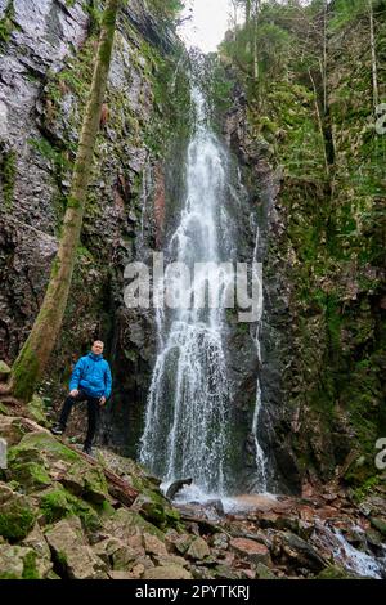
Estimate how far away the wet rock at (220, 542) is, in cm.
552.3
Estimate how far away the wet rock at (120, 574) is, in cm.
300.2
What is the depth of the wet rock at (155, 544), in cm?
398.3
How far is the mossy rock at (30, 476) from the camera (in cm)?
369.9
